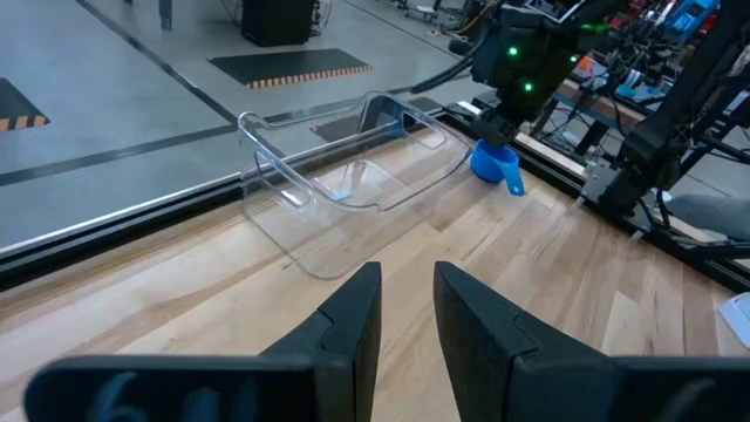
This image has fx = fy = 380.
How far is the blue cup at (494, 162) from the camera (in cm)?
63.1
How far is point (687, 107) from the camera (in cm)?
54.8
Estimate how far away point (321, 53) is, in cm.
351.3
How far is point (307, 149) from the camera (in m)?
0.526
